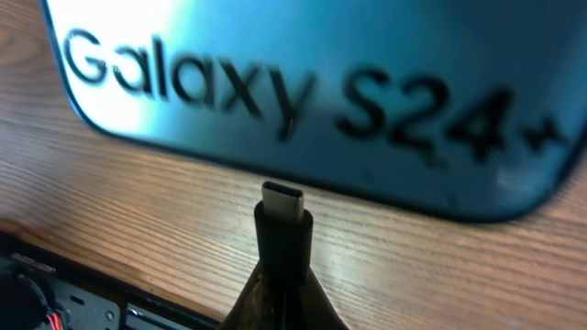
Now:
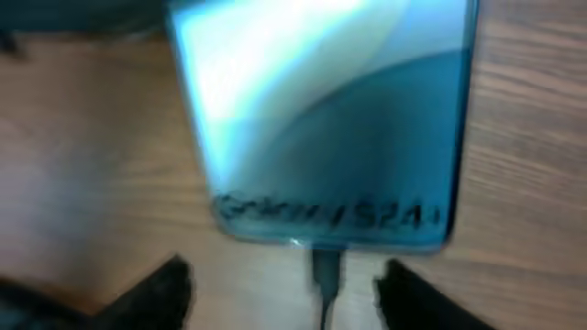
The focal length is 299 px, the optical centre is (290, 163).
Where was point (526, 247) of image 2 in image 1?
[566, 196]
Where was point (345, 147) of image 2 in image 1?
moved
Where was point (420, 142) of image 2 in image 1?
moved
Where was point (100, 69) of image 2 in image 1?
out of view
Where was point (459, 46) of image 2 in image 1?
moved
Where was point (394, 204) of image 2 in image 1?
moved
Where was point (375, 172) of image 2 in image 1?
moved
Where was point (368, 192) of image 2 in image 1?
moved
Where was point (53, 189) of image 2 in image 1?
[14, 105]
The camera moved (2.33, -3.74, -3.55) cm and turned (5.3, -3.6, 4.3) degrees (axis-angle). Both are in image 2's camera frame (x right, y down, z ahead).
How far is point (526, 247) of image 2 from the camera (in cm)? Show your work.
In image 1: (566, 196)
Lens distortion: small
Without the rotation = (566, 196) rotated by (-5.3, 3.6, -4.3) degrees = (610, 204)
Shift in x = 610 - 526 = 84 px
Pixels from centre = 610 - 290 = 320 px
Depth = (focal length * move right - pixels from centre * move ahead) / shift = (299 * 2.33 - 320 * (-3.55)) / 84 = (696.67 - (-1136)) / 84 = 1832.67 / 84 = 21.8 cm
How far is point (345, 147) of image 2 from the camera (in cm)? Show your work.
In image 1: it moved, so can't triangulate
Depth ≈ 7.9 cm
